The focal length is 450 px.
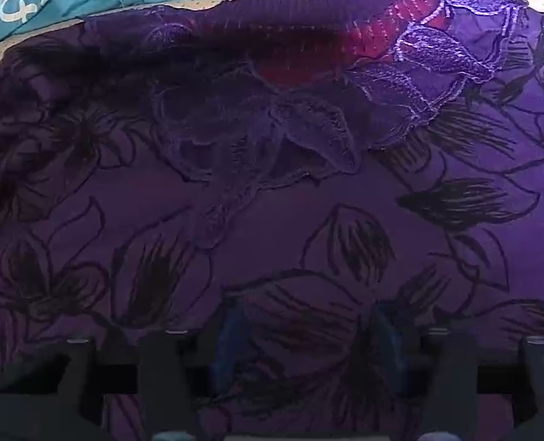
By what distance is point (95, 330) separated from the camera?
17.8cm

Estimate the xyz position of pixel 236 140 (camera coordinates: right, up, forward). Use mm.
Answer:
(-18, 40, 225)

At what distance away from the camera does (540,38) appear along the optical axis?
222mm

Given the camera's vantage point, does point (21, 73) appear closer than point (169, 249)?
No

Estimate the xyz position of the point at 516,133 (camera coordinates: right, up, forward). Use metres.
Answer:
(0.117, 0.041, 0.193)

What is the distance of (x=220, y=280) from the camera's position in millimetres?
183

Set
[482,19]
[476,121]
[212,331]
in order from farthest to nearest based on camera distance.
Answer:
[482,19] → [476,121] → [212,331]

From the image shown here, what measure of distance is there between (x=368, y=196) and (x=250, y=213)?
5.2 centimetres

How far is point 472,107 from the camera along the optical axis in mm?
208

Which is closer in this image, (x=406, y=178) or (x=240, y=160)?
(x=406, y=178)

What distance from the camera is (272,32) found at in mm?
250

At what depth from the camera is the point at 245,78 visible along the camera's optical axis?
0.251 m

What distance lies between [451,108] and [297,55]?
9.4 cm

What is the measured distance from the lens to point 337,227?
0.613 feet

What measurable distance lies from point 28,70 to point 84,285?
15.9 centimetres

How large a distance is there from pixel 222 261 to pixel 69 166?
0.370ft

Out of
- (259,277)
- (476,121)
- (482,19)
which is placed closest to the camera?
(259,277)

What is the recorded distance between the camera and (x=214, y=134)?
0.754 ft

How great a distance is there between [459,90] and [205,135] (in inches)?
5.31

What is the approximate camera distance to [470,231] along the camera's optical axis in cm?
17.2

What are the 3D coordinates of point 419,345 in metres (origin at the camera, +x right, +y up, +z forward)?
(0.031, -0.027, 0.091)

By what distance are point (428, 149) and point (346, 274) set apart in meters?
0.074

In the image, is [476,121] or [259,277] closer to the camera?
[259,277]
